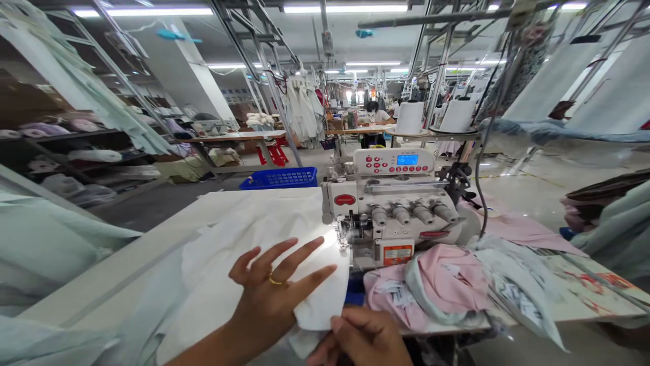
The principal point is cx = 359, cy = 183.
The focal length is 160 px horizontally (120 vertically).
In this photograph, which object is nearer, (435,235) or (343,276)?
(343,276)

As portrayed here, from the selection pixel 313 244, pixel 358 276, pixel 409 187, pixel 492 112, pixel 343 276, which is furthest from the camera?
pixel 492 112

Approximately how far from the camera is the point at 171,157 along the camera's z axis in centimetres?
225.7

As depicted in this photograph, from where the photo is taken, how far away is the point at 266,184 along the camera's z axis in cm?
210.7

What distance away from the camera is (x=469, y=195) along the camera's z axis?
298mm

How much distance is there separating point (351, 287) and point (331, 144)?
7.095 feet

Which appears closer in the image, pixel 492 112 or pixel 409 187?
pixel 409 187

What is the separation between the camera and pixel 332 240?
28.9 centimetres

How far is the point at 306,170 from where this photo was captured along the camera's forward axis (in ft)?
6.833

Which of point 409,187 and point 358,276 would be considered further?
point 358,276

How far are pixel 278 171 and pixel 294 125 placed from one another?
1.229 m

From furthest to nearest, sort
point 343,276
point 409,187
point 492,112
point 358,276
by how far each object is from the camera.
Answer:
1. point 492,112
2. point 358,276
3. point 409,187
4. point 343,276

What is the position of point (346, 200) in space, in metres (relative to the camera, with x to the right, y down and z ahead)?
(-0.020, 0.035, 0.255)

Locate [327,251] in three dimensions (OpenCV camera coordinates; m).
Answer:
(-0.053, 0.148, 0.268)

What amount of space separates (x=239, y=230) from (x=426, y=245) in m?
0.450

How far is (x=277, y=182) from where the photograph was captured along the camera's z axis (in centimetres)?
218.5

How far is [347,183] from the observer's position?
0.250m

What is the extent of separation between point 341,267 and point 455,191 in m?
0.279

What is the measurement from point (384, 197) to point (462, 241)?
8.84 inches

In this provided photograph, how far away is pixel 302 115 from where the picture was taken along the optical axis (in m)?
2.322

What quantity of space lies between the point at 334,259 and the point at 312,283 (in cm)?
6.7

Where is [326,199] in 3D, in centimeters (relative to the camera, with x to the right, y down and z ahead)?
(-5.2, 3.3, 25.5)

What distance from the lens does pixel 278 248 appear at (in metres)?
0.190
